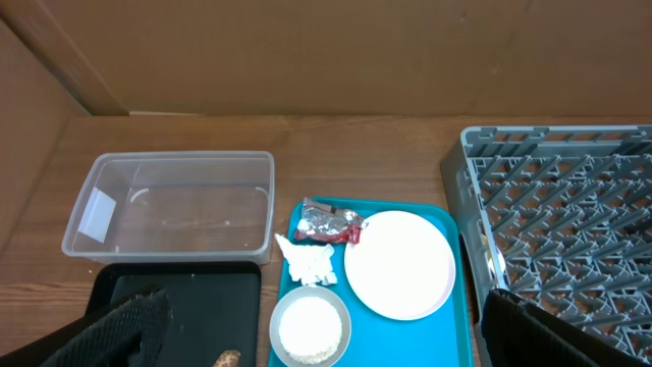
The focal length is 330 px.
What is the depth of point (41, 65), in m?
0.673
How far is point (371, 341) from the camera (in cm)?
51.6
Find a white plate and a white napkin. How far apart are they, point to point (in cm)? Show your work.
White plate: at (399, 264), depth ≈ 57.1 cm
White napkin: at (309, 256), depth ≈ 55.8 cm
Offset in the image plane ≈ 15.7 cm
Depth offset = 57.1 − 55.8 = 1.3 cm
Straight-line distance = √(offset in the image plane² + depth offset²) = √(15.7² + 1.3²) = 15.8 cm
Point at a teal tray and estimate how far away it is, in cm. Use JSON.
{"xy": [426, 342], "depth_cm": 51.5}
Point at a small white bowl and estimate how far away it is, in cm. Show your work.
Location: (307, 291)
Edge pixels: (269, 326), (350, 326)
Span in the image = 350 − 269 = 81 px
True span ≈ 12.3 cm
Depth = focal length × true span ÷ span in the image = 330 × 12.3 ÷ 81 = 50.1 cm
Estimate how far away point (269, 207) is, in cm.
52.3
